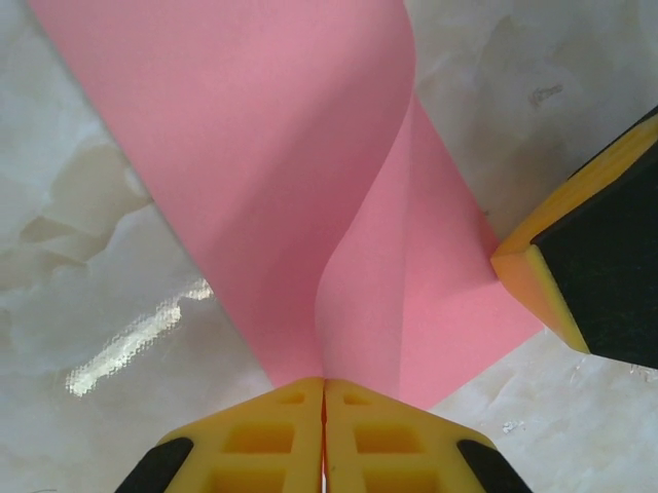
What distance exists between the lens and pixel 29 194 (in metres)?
0.12

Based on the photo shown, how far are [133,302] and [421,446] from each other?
0.335 feet

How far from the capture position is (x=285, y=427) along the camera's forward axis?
70 millimetres

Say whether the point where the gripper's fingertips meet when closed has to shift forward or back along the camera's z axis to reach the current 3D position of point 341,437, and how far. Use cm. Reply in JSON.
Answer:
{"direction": "back", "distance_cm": 2.9}

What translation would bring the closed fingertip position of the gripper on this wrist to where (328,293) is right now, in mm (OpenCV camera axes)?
(1, -19, 47)

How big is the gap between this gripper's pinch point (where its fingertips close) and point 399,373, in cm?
5.9

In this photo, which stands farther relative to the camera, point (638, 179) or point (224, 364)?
point (224, 364)

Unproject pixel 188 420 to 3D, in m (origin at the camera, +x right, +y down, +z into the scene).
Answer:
(-0.045, 0.057, 0.135)

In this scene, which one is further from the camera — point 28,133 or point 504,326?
point 504,326

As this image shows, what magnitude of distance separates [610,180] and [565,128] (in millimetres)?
77

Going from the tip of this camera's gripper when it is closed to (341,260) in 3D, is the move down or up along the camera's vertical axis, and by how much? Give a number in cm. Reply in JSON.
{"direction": "up", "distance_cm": 3.1}

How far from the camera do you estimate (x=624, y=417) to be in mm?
162

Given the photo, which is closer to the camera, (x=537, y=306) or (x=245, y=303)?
(x=537, y=306)

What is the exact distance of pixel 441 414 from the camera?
0.15 metres

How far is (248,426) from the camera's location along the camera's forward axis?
0.230 feet

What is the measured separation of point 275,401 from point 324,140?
0.09 metres

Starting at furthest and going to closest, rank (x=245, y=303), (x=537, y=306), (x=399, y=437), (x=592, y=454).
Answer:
(x=592, y=454) → (x=245, y=303) → (x=537, y=306) → (x=399, y=437)

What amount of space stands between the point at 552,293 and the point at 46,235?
0.482 feet

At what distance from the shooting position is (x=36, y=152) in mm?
124

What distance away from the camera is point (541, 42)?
14.8 centimetres

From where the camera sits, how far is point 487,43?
14.5 cm

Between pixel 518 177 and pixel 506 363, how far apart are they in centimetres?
7.0

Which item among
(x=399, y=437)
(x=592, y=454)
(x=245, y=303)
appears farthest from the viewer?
(x=592, y=454)

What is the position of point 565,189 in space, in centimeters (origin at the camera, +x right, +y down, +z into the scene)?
(7.7, -1.9, 12.7)

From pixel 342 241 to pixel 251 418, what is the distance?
7.9cm

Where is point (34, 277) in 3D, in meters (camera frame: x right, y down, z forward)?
(-0.090, 0.009, 0.125)

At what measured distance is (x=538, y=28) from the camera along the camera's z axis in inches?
5.81
